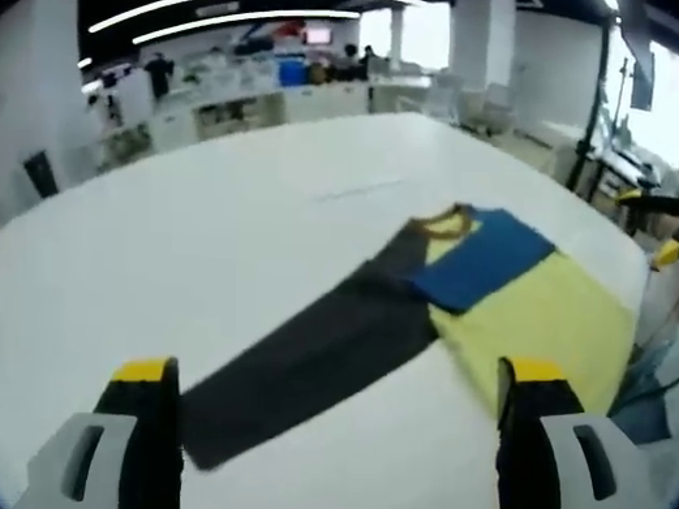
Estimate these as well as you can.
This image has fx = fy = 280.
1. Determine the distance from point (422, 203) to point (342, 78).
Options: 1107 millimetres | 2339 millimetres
2339 millimetres
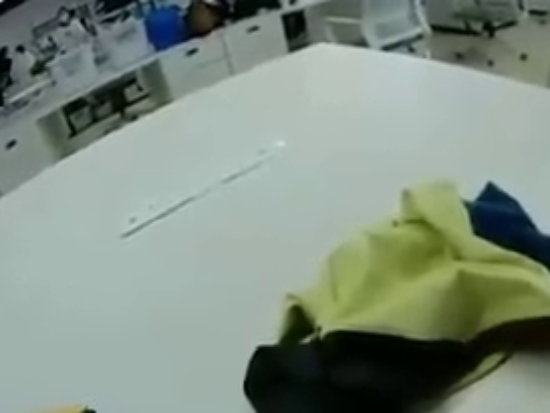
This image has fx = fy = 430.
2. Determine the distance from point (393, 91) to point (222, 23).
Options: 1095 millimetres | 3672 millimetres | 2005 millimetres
2005 millimetres
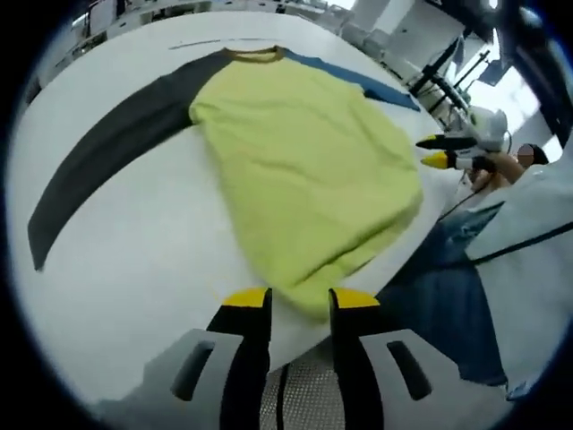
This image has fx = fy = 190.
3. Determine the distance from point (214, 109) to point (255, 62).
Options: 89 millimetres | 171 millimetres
171 millimetres
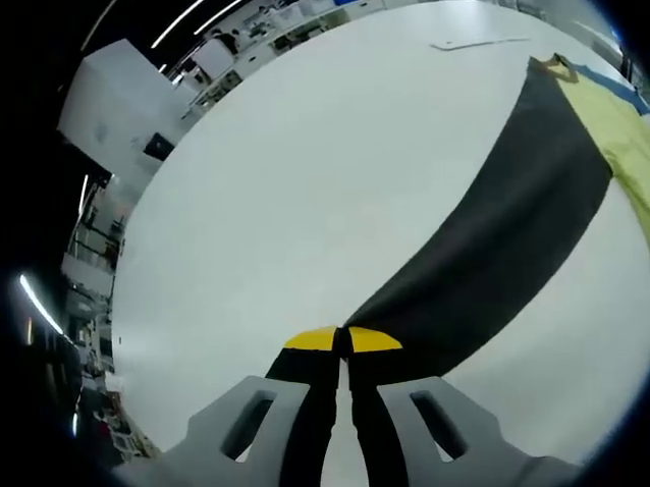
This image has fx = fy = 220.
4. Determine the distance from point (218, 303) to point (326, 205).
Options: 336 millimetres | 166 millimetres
166 millimetres
